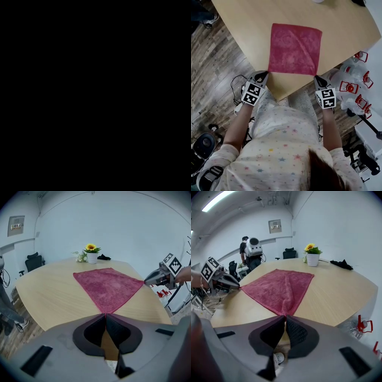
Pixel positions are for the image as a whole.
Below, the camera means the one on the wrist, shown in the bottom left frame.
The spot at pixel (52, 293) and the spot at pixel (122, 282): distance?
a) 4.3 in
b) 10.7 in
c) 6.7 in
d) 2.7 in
b
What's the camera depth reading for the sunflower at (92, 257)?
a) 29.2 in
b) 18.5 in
b
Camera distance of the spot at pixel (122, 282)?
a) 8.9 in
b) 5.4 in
a
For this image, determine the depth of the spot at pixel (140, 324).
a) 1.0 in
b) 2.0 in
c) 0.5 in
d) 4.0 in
b
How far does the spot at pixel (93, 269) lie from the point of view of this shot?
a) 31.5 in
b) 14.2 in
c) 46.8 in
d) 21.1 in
b
